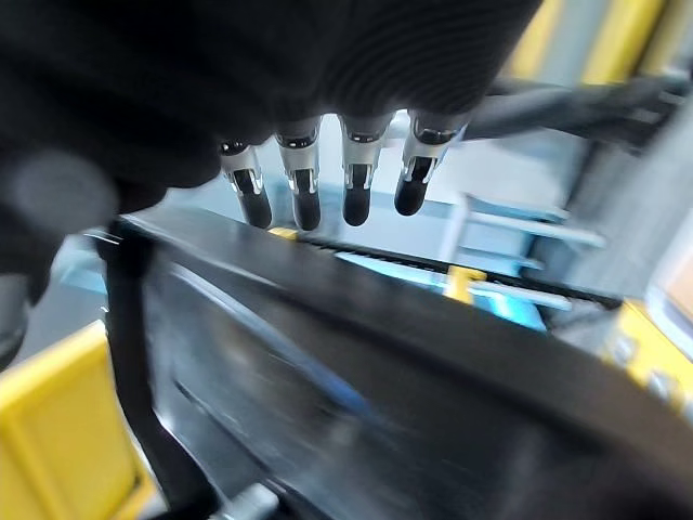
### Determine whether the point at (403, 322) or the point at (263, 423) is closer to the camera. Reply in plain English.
The nearer to the camera, of the point at (403, 322) and the point at (263, 423), is the point at (403, 322).

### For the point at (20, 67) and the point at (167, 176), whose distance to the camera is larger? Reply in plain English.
Comparing the point at (167, 176) and the point at (20, 67), the more distant object is the point at (167, 176).

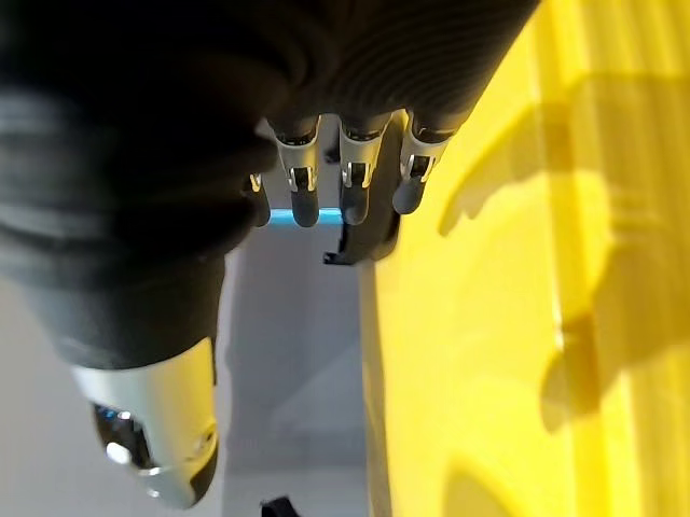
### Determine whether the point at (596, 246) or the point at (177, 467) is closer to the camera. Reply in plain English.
The nearer to the camera, of the point at (596, 246) and the point at (177, 467), is the point at (177, 467).

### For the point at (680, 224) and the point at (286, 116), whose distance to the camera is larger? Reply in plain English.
Comparing the point at (286, 116) and the point at (680, 224), the more distant object is the point at (680, 224).

